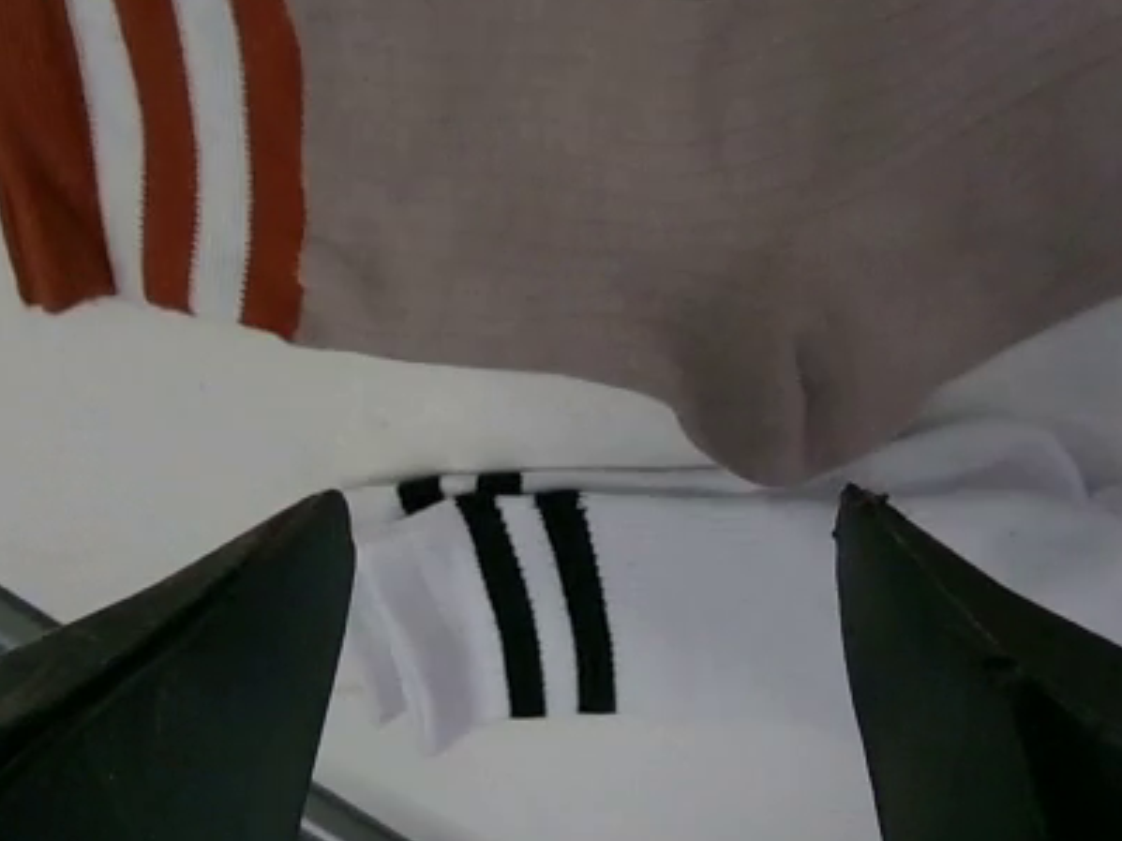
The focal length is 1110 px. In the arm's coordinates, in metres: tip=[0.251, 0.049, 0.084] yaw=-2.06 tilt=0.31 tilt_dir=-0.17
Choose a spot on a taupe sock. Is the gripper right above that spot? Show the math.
Taupe sock: at (769, 181)
Going straight down, the gripper lands at: (637, 280)
Error right in the picture ≈ 0.022 m
Error up in the picture ≈ 0.021 m
Picture right, in the arm's axes = (cos(yaw), sin(yaw)) = (cos(-2.06), sin(-2.06)) = (-0.470, -0.883)
Picture up, in the arm's axes = (-sin(yaw), cos(yaw)) = (0.883, -0.470)
Move = error right × picture right + error up × picture up = 0.022 × (-0.470, -0.883) + 0.021 × (0.883, -0.470) = (0.008, -0.029) m
Target = tip + move = (0.251, 0.049) + (0.008, -0.029) = (0.259, 0.020) m
Length of the move = √(0.008² + (-0.029)²) = 0.030 m
Lined up (within 0.02 m)? 0.030 ≥ 0.02, so no
